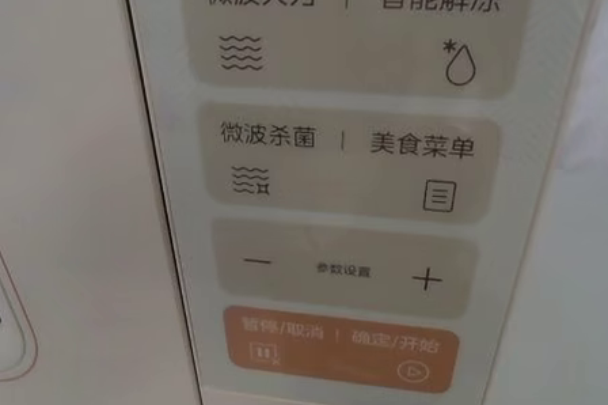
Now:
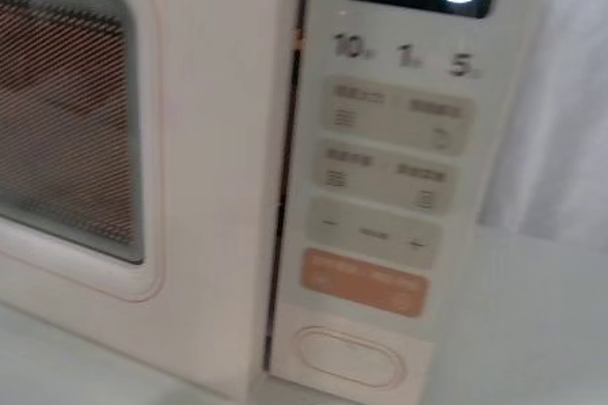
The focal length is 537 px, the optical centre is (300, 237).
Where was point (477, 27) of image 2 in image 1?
out of view
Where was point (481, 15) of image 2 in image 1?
out of view
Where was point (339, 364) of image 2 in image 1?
out of view
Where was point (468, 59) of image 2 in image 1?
out of view
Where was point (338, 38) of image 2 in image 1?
out of view
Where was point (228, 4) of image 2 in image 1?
out of view
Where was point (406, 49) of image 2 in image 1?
out of view
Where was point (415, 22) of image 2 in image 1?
out of view
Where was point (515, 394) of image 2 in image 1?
out of view
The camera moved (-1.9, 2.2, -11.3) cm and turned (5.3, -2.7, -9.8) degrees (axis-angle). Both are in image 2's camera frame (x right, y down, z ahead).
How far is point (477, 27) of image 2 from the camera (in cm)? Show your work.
In image 1: out of view, so can't triangulate
Depth ≈ 18.5 cm
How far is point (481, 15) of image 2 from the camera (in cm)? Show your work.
In image 1: out of view, so can't triangulate
Depth ≈ 18.3 cm
